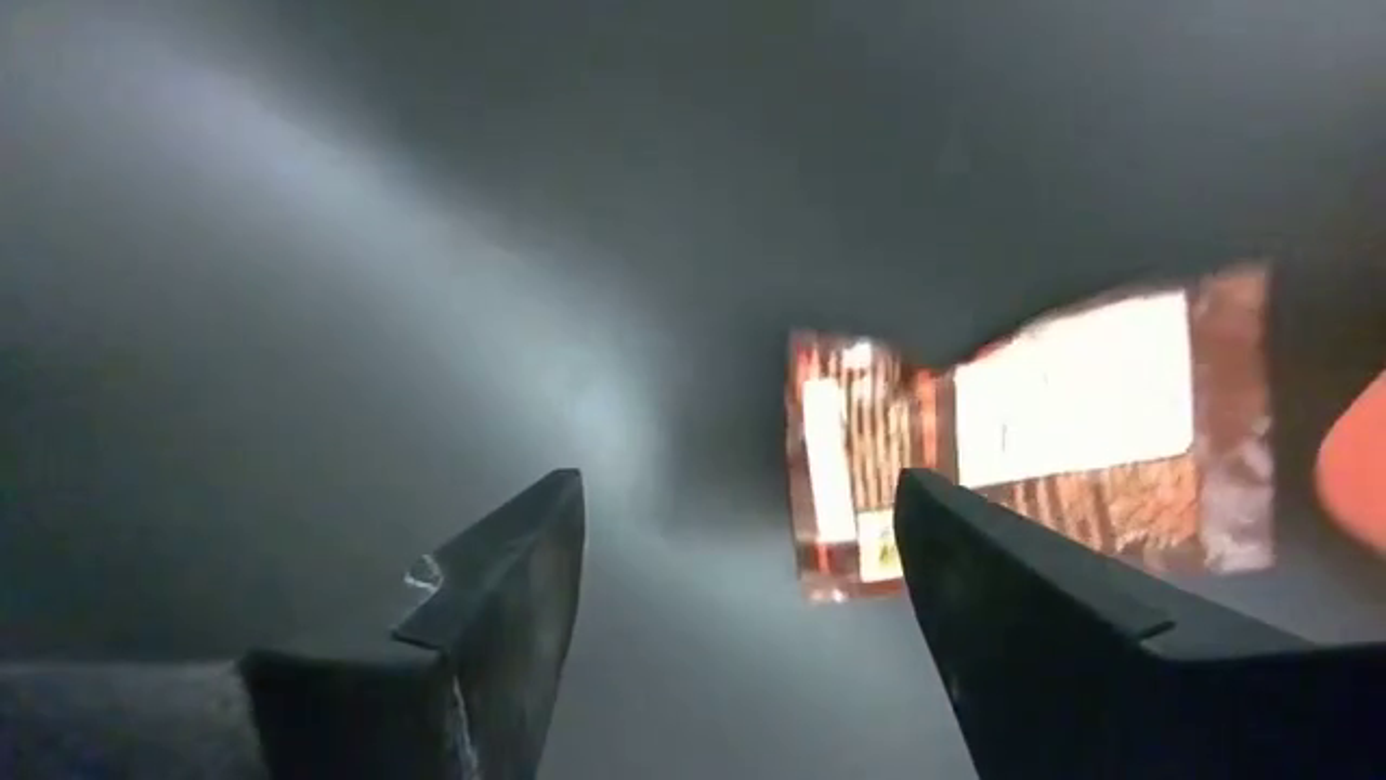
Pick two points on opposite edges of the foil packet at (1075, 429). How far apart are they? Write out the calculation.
Actual size ≈ 13.0 cm
Endpoints: (786, 450), (1270, 416)
Size in the image = √((1270 − 786)² + (450 − 416)²) = 485 px
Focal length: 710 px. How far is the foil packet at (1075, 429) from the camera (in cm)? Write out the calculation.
Distance = focal length × actual size ÷ size in the image = 710 × 13.0 ÷ 485 = 19.0 cm
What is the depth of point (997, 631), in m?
0.08
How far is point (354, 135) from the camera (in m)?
0.24
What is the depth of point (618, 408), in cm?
22.3
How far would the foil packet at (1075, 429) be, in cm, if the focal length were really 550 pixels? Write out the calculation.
Distance = focal length × actual size ÷ size in the image = 550 × 13.0 ÷ 485 = 14.7 cm
